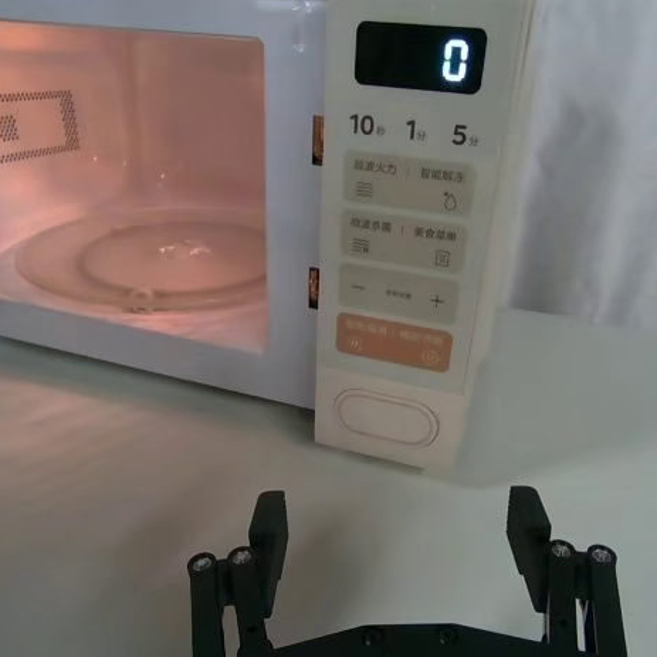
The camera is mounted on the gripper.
End to end, the button spans about 5.7 centimetres.
The z-distance from the camera to the button is 30.2 centimetres.
